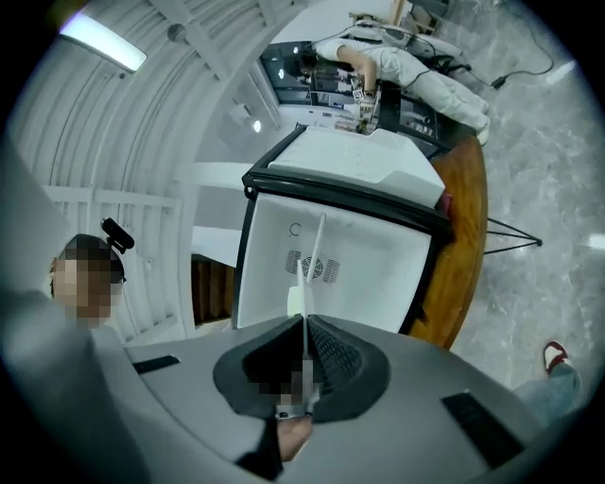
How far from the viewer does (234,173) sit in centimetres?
170.9

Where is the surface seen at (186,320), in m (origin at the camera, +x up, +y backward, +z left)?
(-1.696, -2.422, 2.494)

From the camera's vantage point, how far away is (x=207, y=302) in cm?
312.3

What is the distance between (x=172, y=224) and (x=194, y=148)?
1384 mm

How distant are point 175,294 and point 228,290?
4.596 feet

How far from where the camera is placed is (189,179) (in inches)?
74.48

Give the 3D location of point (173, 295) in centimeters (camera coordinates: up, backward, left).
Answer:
(-103.3, -221.5, 254.3)

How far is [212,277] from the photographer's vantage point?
3.14 m

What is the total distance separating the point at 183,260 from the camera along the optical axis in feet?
7.45

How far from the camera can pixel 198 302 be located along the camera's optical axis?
2.88 m

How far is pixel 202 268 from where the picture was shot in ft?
9.37

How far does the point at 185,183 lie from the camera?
1969 millimetres
